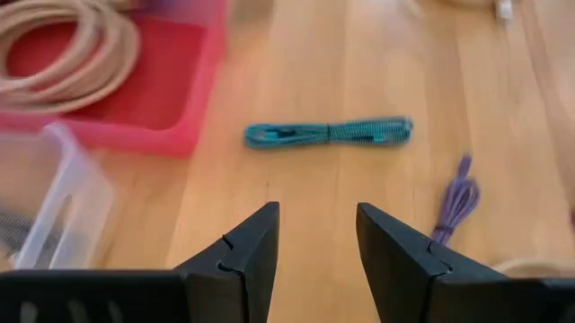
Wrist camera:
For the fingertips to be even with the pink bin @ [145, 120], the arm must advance 0.187 m.
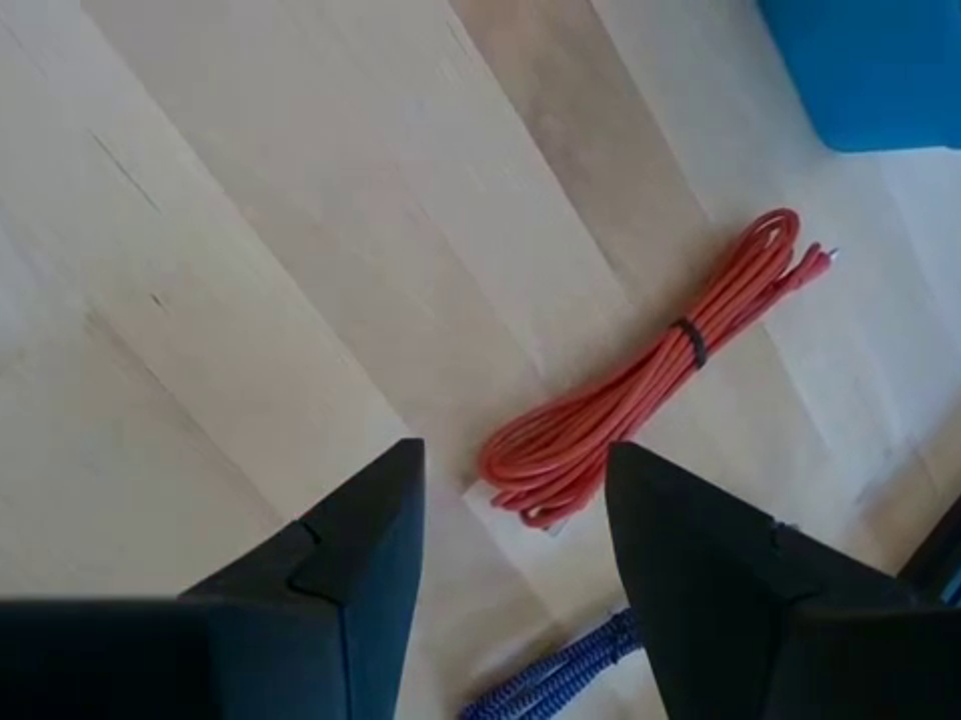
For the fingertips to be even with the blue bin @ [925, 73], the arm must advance 0.141 m.
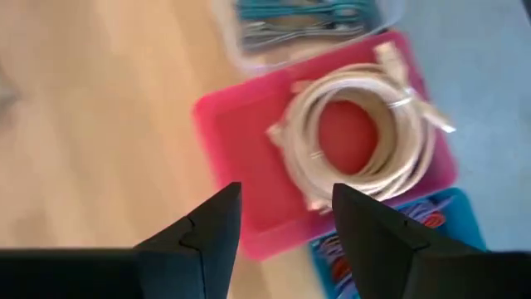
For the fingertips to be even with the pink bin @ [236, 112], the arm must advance 0.251 m.
